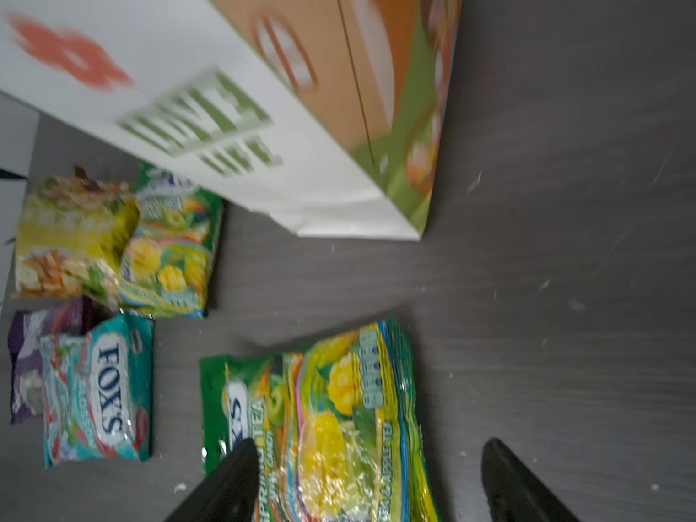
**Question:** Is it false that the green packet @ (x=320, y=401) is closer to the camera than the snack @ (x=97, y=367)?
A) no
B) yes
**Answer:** A

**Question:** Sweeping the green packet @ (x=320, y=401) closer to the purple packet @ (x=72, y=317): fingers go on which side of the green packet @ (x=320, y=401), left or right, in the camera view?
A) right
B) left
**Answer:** A

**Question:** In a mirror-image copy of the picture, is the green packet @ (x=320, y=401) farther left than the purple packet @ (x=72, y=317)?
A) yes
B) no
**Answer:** A

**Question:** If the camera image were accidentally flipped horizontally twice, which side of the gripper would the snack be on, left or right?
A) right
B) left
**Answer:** B

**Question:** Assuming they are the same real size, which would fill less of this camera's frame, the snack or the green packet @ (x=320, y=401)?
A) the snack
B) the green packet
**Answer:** A

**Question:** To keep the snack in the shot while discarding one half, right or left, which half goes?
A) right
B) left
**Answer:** A

